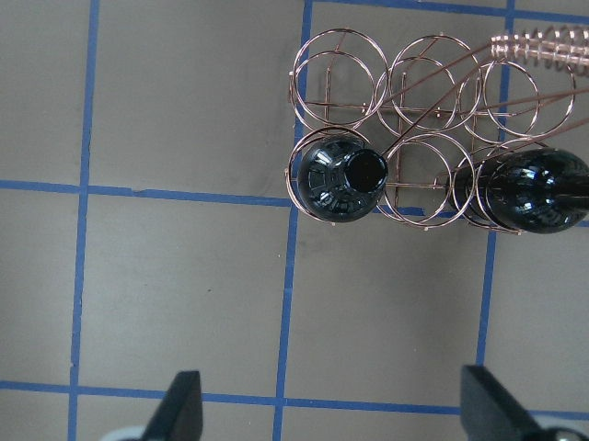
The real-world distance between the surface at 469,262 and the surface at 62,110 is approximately 50.5 centimeters.
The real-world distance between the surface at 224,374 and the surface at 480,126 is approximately 42.1 centimeters.
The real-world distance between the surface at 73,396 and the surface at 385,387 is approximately 37.1 centimeters.
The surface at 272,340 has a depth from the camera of 50.3 centimeters.
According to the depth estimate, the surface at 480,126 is 49.7 centimeters from the camera.
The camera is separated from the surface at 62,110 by 48.4 centimeters.
